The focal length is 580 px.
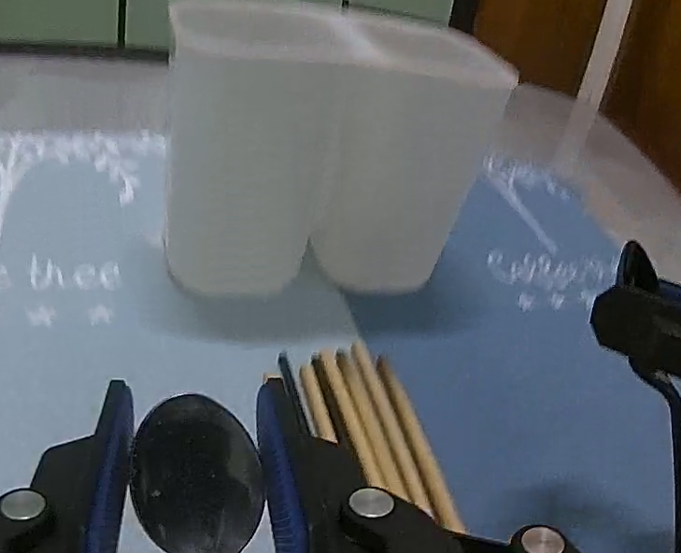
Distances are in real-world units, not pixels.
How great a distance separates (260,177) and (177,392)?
94 millimetres

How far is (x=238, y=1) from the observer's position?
0.244 meters

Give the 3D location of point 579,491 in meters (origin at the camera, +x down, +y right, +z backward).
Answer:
(0.096, 0.114, -0.233)

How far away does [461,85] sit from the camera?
226 millimetres

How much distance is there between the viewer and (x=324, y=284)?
295 mm

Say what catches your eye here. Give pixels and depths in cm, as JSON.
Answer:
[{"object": "white translucent two-compartment holder", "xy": [325, 154], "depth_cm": 23.8}]

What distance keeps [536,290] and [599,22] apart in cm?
271.4

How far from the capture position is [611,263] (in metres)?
0.391

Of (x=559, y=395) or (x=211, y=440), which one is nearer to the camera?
(x=211, y=440)

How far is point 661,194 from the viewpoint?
1.991 metres

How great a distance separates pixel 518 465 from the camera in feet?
0.776

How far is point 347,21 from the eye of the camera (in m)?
0.256

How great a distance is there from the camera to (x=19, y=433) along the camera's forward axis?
7.20 inches

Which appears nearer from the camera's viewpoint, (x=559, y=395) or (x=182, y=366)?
(x=182, y=366)

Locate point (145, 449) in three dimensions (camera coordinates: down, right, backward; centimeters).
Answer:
(3.2, -3.4, -9.7)

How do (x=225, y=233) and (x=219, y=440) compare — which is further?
(x=225, y=233)

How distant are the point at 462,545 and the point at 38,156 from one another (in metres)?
0.335

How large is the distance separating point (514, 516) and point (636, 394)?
0.414 ft
